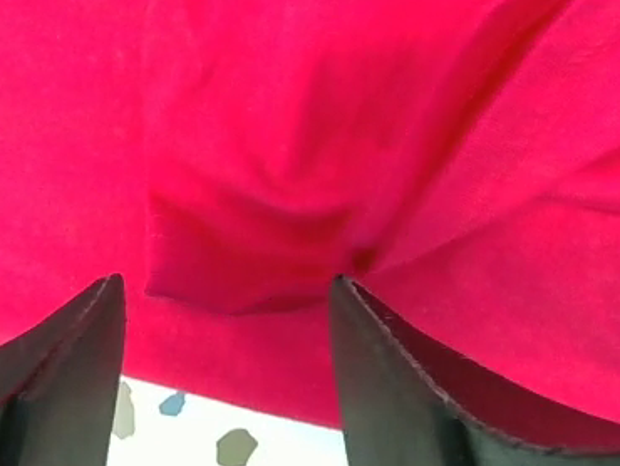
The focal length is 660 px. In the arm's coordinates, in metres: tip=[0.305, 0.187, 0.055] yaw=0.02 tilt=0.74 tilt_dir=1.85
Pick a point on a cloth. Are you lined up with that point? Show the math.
Cloth: pixel (235, 56)
Spot straight below the gripper: (250, 266)
Offset right in the image ≈ -0.005 m
Offset up in the image ≈ 0.055 m
Image right, in the arm's axes = (cos(yaw), sin(yaw)) = (cos(0.02), sin(0.02)) = (1.000, 0.020)
Image up, in the arm's axes = (-sin(yaw), cos(yaw)) = (-0.020, 1.000)
Move = offset right × image right + offset up × image up = -0.005 × (1.000, 0.020) + 0.055 × (-0.020, 1.000) = (-0.006, 0.055) m
New position = tip + move = (0.305, 0.187) + (-0.006, 0.055) = (0.299, 0.242) m
Distance to move = √((-0.006)² + 0.055²) = 0.055 m
Lined up (within 0.02 m)? 0.055 ≥ 0.02, so no
